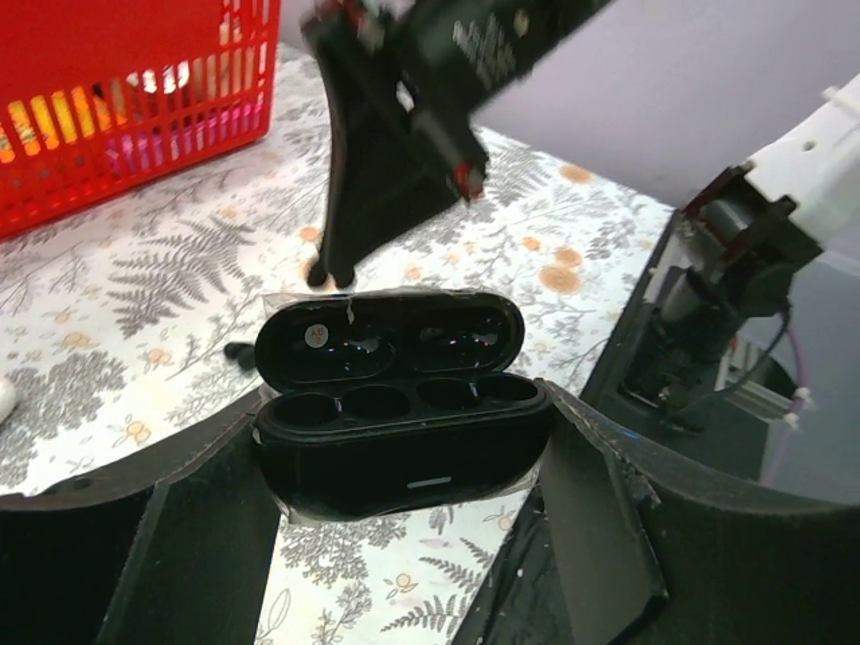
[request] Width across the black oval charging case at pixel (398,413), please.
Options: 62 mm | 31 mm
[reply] 62 mm
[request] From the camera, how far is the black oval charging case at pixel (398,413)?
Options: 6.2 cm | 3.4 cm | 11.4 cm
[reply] 11.4 cm
